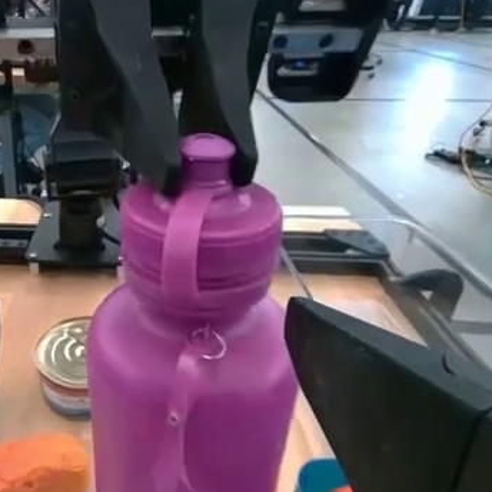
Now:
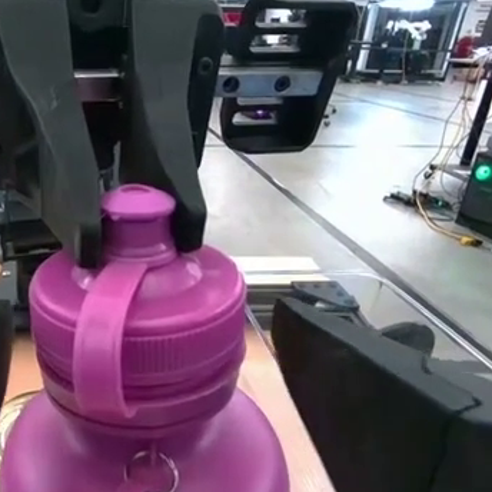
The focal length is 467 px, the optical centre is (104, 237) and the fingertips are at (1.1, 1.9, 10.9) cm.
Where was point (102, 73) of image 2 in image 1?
[170, 31]
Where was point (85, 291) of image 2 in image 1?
[165, 212]
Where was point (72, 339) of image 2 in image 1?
[161, 244]
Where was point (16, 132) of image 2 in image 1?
[94, 82]
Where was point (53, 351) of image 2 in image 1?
[143, 254]
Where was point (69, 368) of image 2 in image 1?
[157, 264]
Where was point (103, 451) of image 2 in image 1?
[171, 327]
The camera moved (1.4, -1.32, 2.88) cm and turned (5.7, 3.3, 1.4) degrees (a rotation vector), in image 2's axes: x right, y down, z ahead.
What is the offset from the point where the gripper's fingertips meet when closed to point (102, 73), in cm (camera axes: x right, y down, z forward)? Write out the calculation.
Same point in image 1: (170, 31)
Lens distortion: small
With the camera's turn undone = (170, 31) rotated by (-5.7, -3.3, -1.4) degrees = (137, 84)
Parallax in x = 137 - 102 = 35 px
Pixels from centre = 137 - 104 = 33 px
Depth = (focal length * move right - pixels from centre * move ahead) / parallax = (467 * 1.4 - 33 * 2.88) / 35 = (653.8 - 95.04) / 35 = 558.76 / 35 = 16.0 cm
Right of the camera = (x - centre x) * depth / focal length = (102 - 104) * 16.0 / 467 = -0.1 cm
Down from the camera = (y - centre y) * depth / focal length = (73 - 237) * 16.0 / 467 = -5.6 cm
From the fingertips = (right, down, depth) - fingertips = (-0.1, -5.6, 16.0) - (1.1, 1.9, 10.9) = (-1.2, -7.5, 5.1) cm
Between the fingers? no
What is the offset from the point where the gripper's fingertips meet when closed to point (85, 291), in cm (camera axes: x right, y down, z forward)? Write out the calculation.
Same point in image 1: (165, 212)
Lens distortion: small
With the camera's turn undone = (165, 212) rotated by (-5.7, -3.3, -1.4) degrees = (138, 257)
Parallax in x = 138 - 85 = 53 px
Pixels from centre = 138 - 104 = 34 px
Depth = (focal length * move right - pixels from centre * move ahead) / parallax = (467 * 1.4 - 34 * 2.88) / 53 = (653.8 - 97.92) / 53 = 555.88 / 53 = 10.5 cm
Right of the camera = (x - centre x) * depth / focal length = (85 - 104) * 10.5 / 467 = -0.4 cm
Down from the camera = (y - centre y) * depth / focal length = (291 - 237) * 10.5 / 467 = 1.2 cm
From the fingertips = (right, down, depth) - fingertips = (-0.4, 1.2, 10.5) - (1.1, 1.9, 10.9) = (-1.5, -0.7, -0.4) cm
Between the fingers? yes
